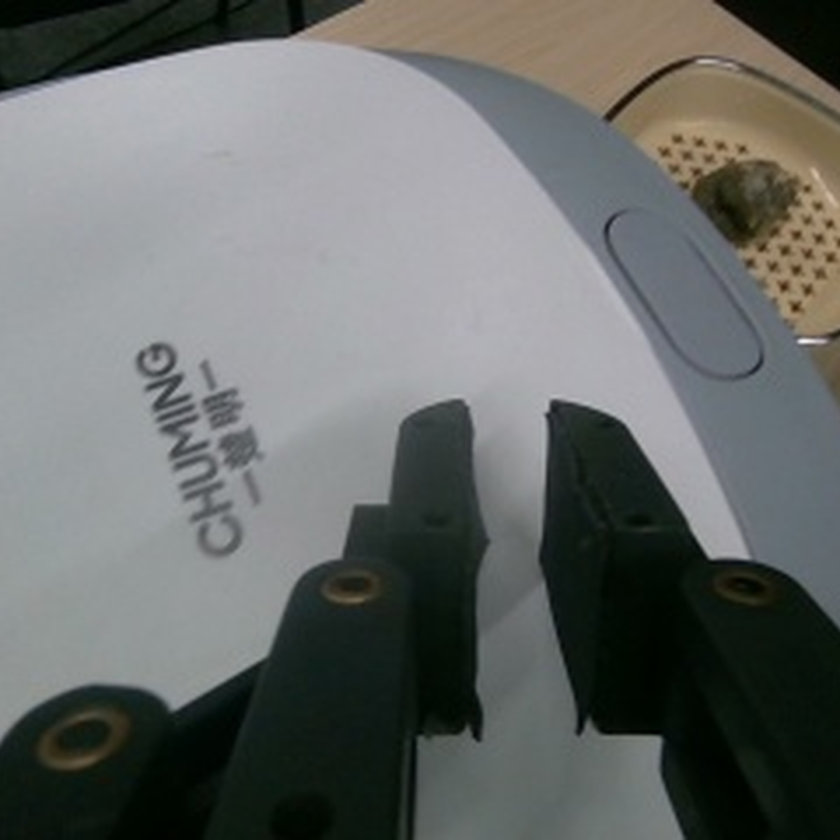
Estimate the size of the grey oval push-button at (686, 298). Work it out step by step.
Actual span ≈ 4.1 cm
Edges: (625, 212), (743, 377)
Span in pixels = sqrt((743 - 625)^2 + (377 - 212)^2) = 203 px
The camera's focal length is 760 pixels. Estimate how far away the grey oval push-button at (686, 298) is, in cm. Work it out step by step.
Depth = focal length * actual span / span in pixels = 760 * 4.1 / 203 = 15.3 cm
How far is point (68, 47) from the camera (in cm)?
137.0
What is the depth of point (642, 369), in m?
0.137
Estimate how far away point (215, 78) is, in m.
0.156
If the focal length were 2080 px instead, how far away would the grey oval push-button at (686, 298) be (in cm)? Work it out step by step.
Depth = focal length * actual span / span in pixels = 2080 * 4.1 / 203 = 42.0 cm
